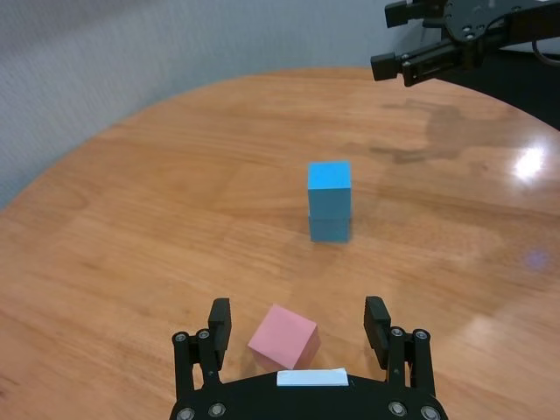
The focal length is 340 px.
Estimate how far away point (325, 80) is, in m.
0.470
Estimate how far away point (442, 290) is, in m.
0.233
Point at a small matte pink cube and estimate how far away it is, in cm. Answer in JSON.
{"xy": [284, 341], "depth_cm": 19.5}
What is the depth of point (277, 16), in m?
0.644
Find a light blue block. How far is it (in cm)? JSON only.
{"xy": [329, 181], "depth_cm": 23.8}
